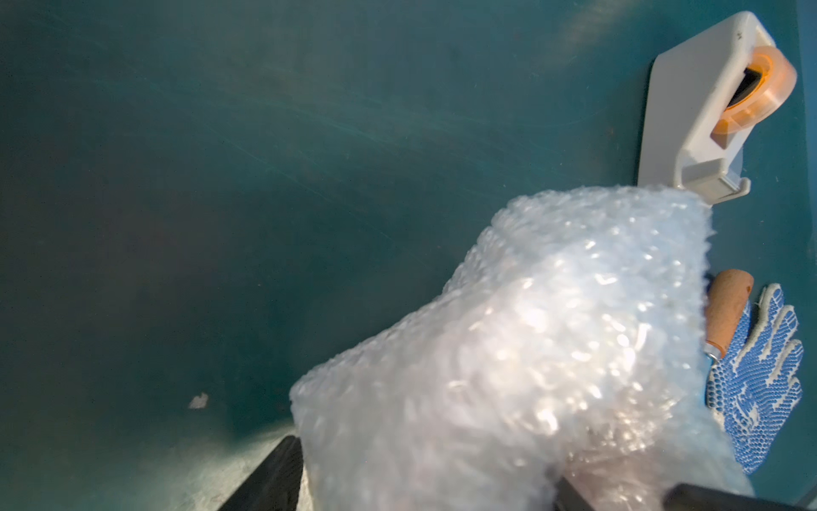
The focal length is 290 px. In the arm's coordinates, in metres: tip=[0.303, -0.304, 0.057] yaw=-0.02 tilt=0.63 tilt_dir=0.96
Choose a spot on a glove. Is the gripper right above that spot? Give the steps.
Glove: pixel (738, 392)
Where the gripper would land: (371, 382)
Gap right in the picture: about 0.320 m
Gap up in the picture: about -0.046 m
Picture right, in the arm's axes = (cos(yaw), sin(yaw)) = (cos(-0.02), sin(-0.02)) = (1.000, -0.020)
Picture up, in the arm's axes = (-sin(yaw), cos(yaw)) = (0.020, 1.000)
Move = gap right * picture right + gap up * picture up = 0.320 * (1.000, -0.020) + (-0.046) * (0.020, 1.000) = (0.319, -0.052) m
Goal = tip + move = (0.303, -0.304) + (0.319, -0.052) = (0.622, -0.356) m
Distance to move = sqrt(0.319^2 + (-0.052)^2) = 0.323 m
Lined up (within 0.02 m)? 0.323 >= 0.02, so no
